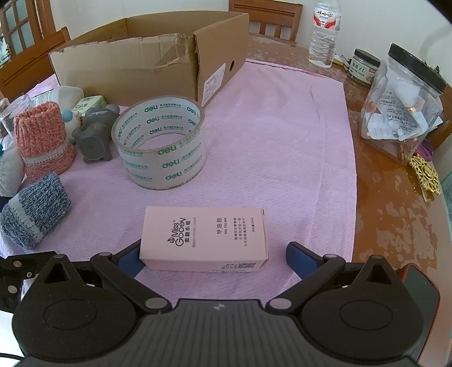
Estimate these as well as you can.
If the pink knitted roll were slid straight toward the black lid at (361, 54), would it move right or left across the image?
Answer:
right
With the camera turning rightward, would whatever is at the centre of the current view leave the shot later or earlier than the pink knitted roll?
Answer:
later
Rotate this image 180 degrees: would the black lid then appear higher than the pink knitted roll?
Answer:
no
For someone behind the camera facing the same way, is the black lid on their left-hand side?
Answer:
no
